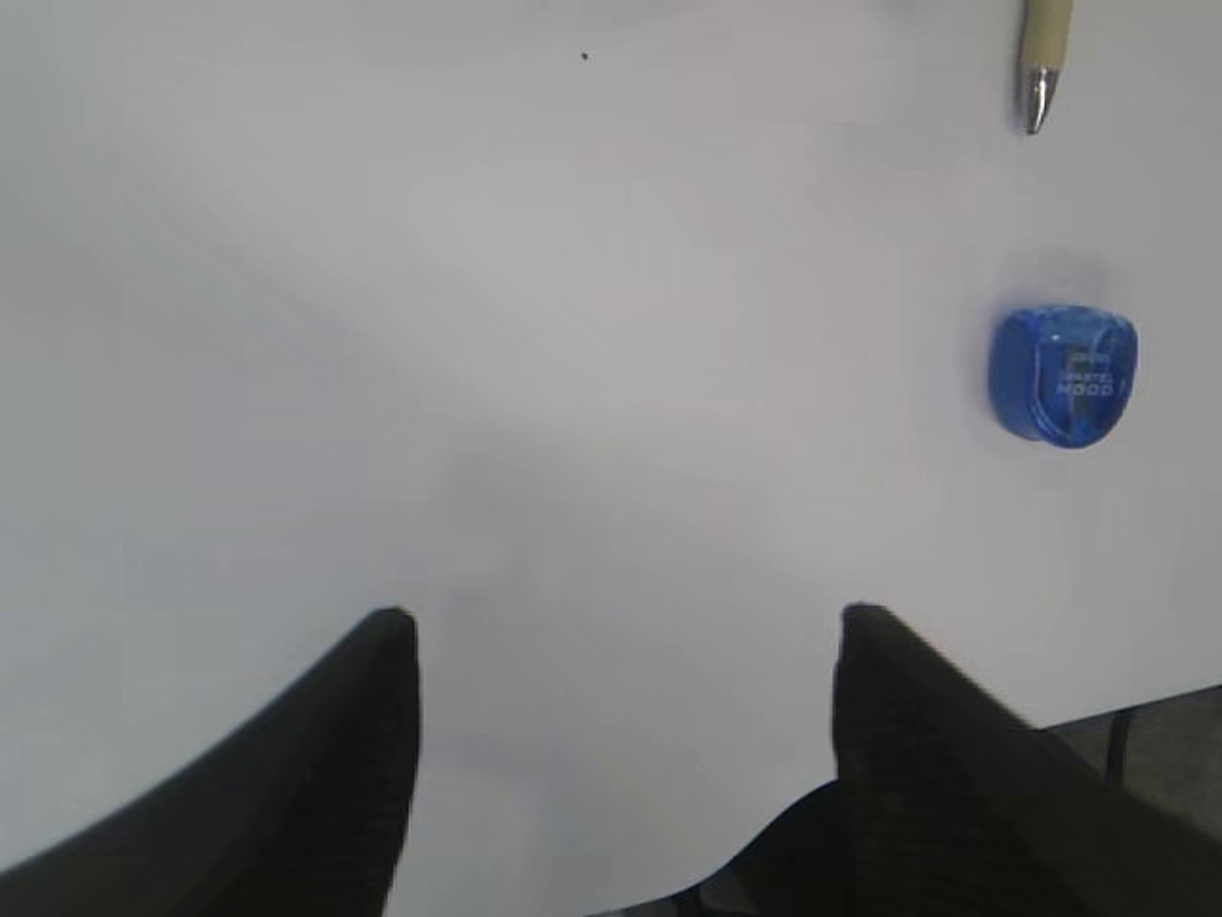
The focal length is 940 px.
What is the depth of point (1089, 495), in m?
0.293
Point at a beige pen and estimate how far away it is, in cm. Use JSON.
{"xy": [1045, 37], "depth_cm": 25.7}
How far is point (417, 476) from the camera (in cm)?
24.7
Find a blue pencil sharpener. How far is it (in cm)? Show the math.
Location: (1062, 367)
Endpoints: (1048, 440), (1075, 305)
Apparent size = √((1075 − 1048)² + (440 − 305)²) = 138 px
Actual size ≈ 3.9 cm
Distance from the camera = focal length × actual size ÷ apparent size = 940 × 3.9 ÷ 138 = 26.6 cm
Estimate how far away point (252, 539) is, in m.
0.241
